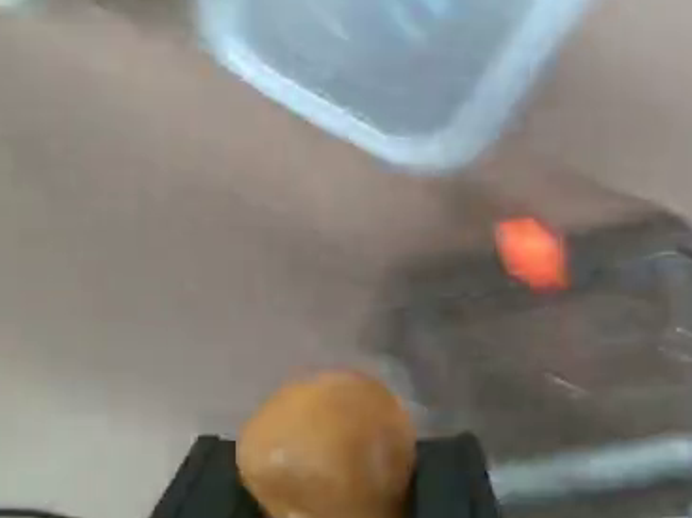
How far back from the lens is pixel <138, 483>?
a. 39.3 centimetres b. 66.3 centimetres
a
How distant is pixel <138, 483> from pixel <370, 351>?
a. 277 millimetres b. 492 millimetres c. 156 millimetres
c
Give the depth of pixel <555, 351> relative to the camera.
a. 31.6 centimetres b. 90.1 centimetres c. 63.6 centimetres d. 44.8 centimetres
a
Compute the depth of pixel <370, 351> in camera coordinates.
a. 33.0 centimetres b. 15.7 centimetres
a
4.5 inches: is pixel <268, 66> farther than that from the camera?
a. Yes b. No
a
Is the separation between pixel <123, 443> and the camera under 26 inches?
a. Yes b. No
a
